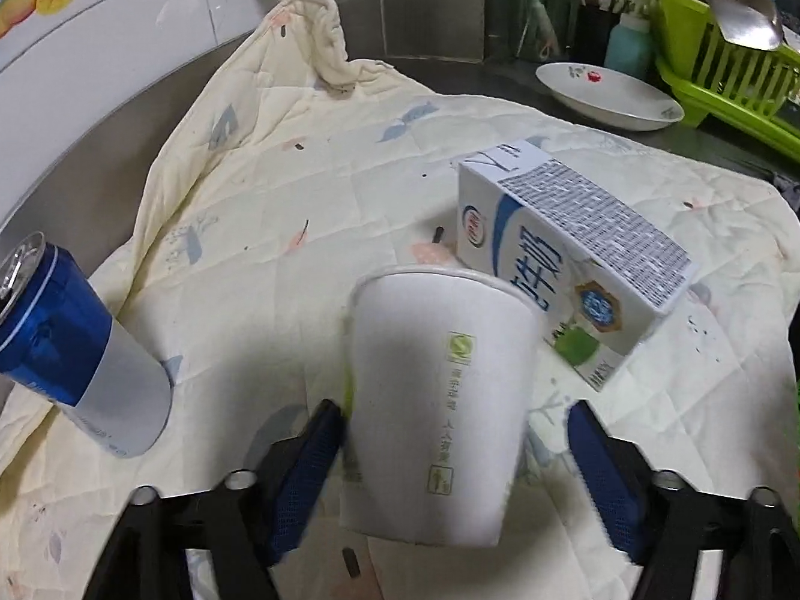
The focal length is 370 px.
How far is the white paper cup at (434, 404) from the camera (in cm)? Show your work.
True span ~ 5.5 cm
Edge pixels: (352, 395), (526, 416)
Span in the image = sqrt((526 - 352)**2 + (416 - 395)**2) = 175 px
Distance from the camera = focal length * true span / span in the image = 370 * 5.5 / 175 = 11.6 cm
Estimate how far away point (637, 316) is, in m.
0.117
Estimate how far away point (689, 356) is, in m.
0.170
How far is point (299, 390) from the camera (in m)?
0.162
